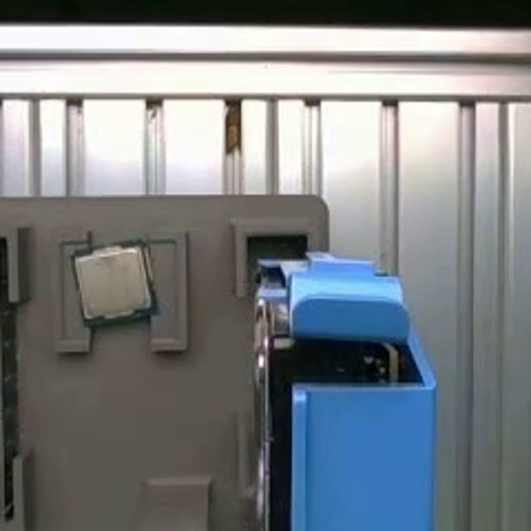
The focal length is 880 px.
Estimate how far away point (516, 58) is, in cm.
45.2
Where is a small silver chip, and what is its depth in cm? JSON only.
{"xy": [113, 275], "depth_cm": 42.2}
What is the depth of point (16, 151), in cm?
43.8
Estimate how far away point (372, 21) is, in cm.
127.0
